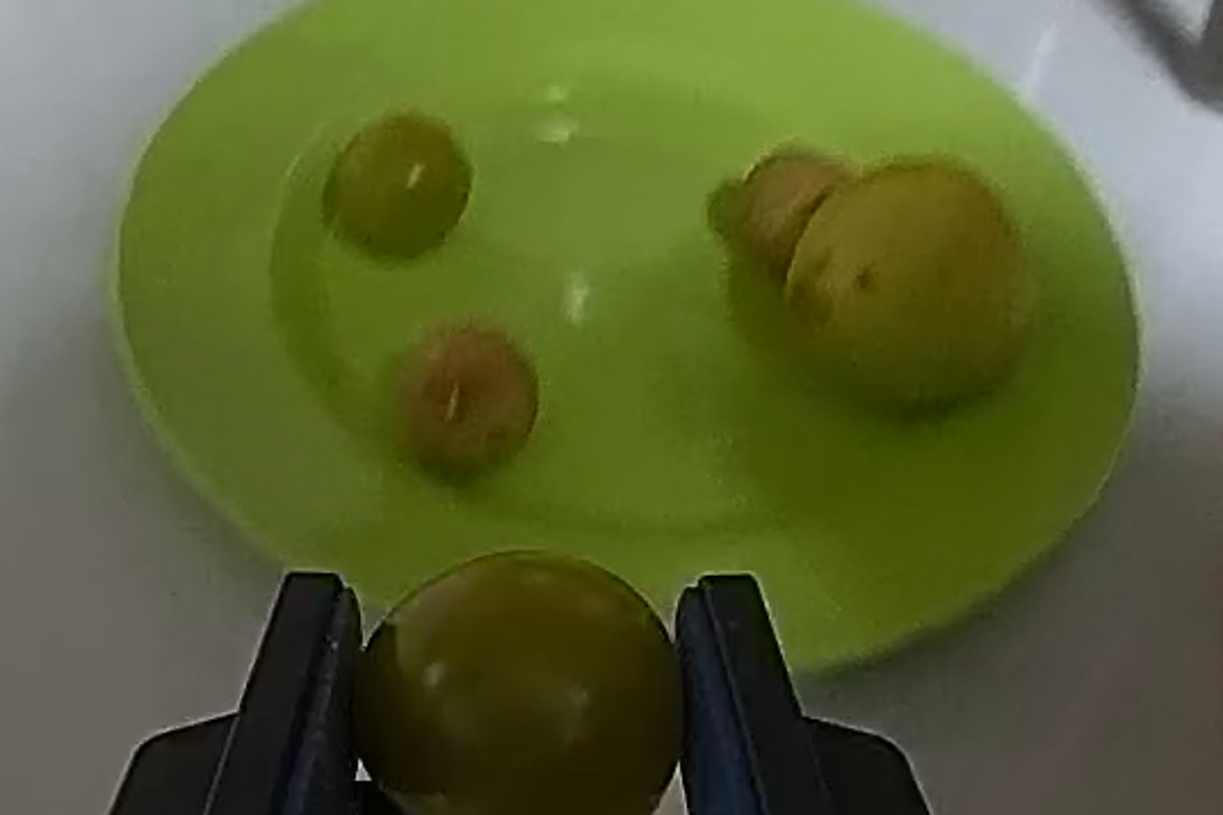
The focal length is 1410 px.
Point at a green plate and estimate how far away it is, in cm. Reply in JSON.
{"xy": [601, 83], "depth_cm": 35.7}
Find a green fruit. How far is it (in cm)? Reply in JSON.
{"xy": [525, 690], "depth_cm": 10.7}
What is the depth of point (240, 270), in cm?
29.1
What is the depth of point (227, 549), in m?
0.256
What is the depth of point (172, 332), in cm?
27.1
